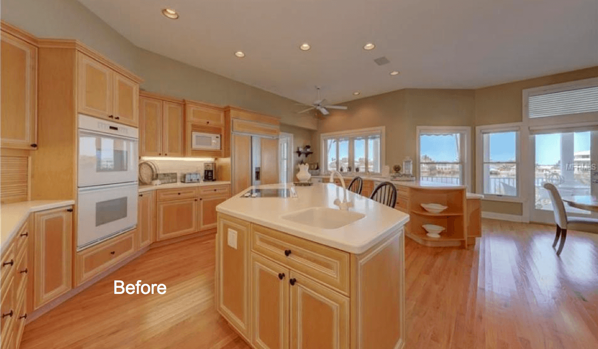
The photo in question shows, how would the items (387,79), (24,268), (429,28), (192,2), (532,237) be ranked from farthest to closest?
(387,79) > (532,237) > (429,28) > (192,2) > (24,268)

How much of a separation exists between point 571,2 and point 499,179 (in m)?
3.54

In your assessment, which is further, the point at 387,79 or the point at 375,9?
the point at 387,79

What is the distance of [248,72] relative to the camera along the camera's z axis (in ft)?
14.1

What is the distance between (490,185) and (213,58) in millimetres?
6342

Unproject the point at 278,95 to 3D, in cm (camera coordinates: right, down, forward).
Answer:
(-51, -201, 567)

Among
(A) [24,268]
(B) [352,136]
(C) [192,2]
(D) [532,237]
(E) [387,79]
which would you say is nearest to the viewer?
(A) [24,268]

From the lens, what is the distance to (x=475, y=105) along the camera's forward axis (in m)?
5.16

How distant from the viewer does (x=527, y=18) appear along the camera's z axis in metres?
2.73

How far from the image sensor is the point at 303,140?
22.3ft

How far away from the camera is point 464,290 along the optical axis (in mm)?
2145

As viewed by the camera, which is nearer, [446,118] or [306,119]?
[446,118]

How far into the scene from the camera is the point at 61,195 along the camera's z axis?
1.97m

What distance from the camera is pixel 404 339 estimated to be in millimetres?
1376

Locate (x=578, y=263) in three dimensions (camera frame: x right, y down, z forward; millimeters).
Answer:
(3334, 1066, 2666)

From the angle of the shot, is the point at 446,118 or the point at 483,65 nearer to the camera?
the point at 483,65

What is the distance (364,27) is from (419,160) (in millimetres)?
3472

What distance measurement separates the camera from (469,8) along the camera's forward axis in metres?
2.56

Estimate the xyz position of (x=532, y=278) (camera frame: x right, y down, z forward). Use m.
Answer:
(2.44, 1.09, 2.34)

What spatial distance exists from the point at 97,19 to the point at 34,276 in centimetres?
288

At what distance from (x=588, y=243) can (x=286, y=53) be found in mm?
5414

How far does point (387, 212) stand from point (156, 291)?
222cm

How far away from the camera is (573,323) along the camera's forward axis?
168cm
